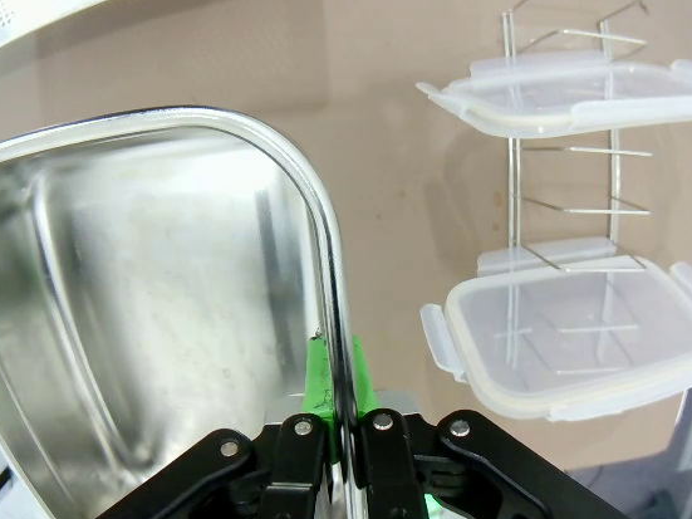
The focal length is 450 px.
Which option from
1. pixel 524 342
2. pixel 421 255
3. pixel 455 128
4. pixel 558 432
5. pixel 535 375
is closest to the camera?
pixel 535 375

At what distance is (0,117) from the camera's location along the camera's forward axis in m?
0.394

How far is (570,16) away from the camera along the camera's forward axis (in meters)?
0.309

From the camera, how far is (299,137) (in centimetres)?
36.4

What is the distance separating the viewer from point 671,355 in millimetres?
237

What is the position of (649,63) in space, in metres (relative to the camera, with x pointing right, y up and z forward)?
(0.261, 0.171, 0.307)

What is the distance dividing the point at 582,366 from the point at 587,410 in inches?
1.46

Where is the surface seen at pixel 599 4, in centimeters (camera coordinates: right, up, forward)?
(21.2, 21.7, 30.2)

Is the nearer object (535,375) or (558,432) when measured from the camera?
(535,375)

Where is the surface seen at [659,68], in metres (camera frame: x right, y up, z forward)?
(0.272, 0.168, 0.307)

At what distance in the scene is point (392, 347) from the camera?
40.1 centimetres

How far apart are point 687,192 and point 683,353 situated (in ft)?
0.588

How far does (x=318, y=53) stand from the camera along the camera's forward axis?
13.59 inches

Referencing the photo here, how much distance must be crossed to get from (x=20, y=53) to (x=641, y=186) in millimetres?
632

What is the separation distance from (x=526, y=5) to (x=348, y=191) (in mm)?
217

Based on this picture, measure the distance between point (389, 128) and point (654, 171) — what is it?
0.775 ft

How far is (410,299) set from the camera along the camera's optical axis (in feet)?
1.271

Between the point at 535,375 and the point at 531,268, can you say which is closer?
the point at 535,375

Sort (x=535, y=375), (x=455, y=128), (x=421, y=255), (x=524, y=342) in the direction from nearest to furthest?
(x=535, y=375)
(x=524, y=342)
(x=455, y=128)
(x=421, y=255)

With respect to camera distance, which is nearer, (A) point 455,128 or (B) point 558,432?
(A) point 455,128

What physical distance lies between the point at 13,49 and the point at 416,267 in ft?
1.611

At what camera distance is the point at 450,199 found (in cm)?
36.2

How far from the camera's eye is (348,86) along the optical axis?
0.349m
